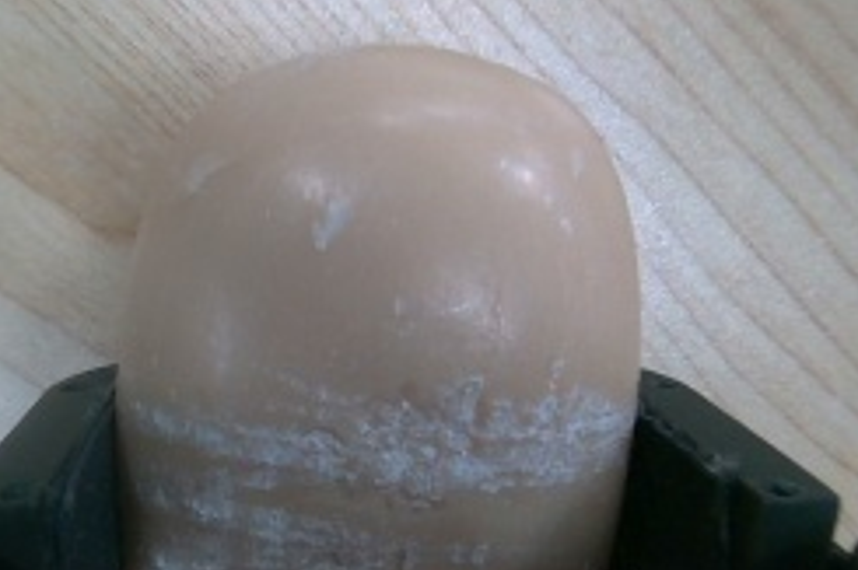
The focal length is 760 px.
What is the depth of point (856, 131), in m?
0.10
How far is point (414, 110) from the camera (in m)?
0.06
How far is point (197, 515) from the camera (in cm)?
6.6
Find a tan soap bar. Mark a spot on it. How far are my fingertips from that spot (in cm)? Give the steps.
Where the fingertips would meet: pixel (377, 438), depth ≈ 11.2 cm
Tan soap bar: pixel (383, 379), depth ≈ 6.2 cm
Ahead = object depth - fingertip depth = 6.2 - 11.2 = -5.0 cm
Right of the fingertips ≈ -0.3 cm
Down from the fingertips ≈ -0.8 cm
Total distance = √(ahead² + right² + down²) = √((-5.0)² + (-0.3)² + (-0.8)²) = 5.1 cm
